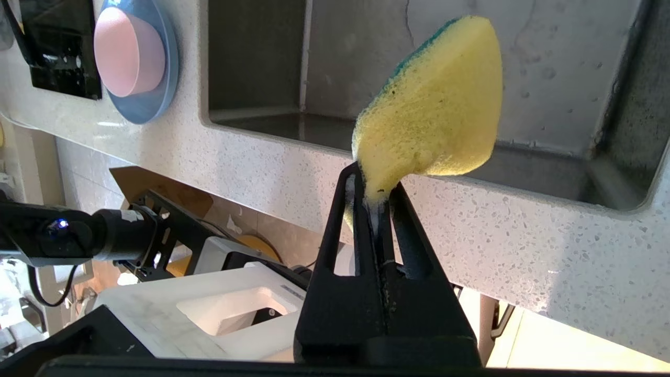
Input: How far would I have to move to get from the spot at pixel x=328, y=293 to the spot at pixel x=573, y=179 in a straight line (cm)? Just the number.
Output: 34.5
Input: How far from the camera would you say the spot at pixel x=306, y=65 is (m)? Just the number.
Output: 0.632
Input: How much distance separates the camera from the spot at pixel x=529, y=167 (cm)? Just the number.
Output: 37.6
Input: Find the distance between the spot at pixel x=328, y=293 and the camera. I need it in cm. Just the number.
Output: 8.6
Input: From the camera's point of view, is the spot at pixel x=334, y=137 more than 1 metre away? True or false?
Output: false
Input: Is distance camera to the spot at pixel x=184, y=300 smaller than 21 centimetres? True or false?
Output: false
